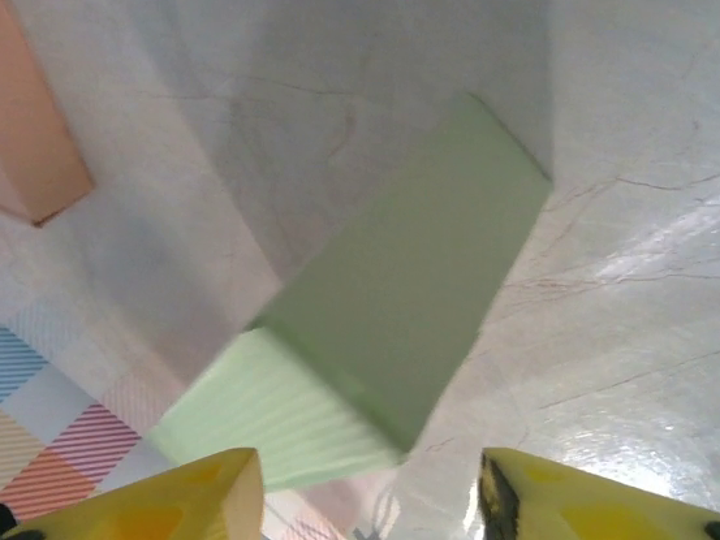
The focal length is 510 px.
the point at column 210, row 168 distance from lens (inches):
9.5
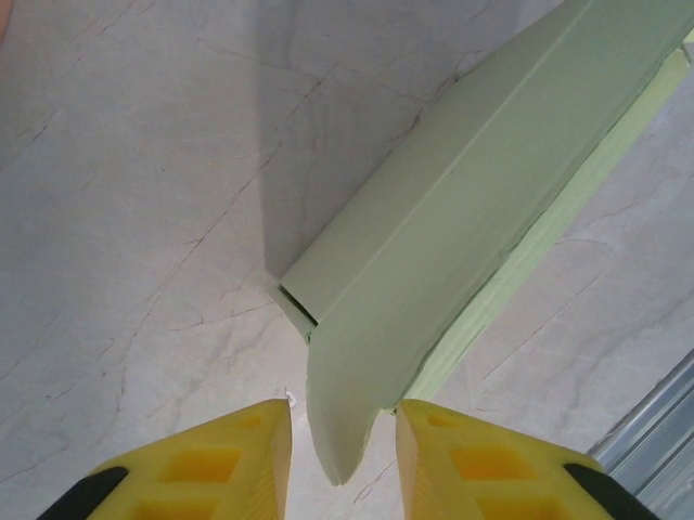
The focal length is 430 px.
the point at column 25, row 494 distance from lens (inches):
7.6
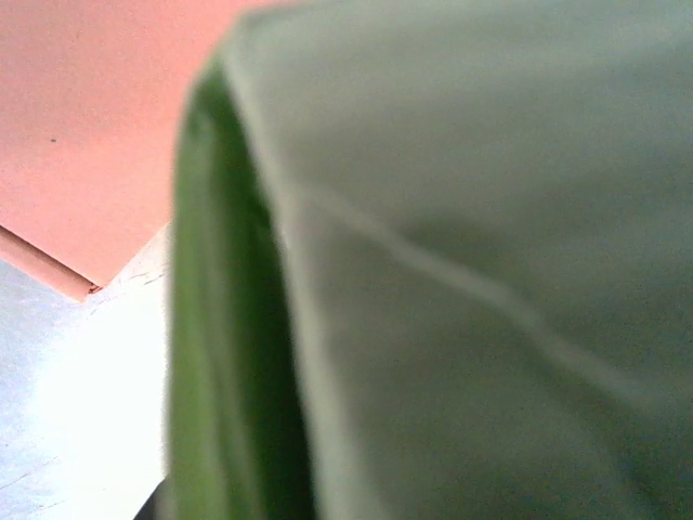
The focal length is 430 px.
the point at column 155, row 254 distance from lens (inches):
7.1
